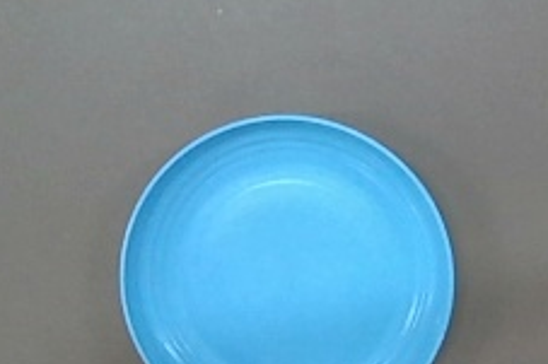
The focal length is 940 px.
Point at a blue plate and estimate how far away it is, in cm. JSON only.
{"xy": [286, 249], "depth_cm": 57.1}
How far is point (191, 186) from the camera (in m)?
0.559
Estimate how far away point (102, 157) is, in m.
0.566
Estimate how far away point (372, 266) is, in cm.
57.1
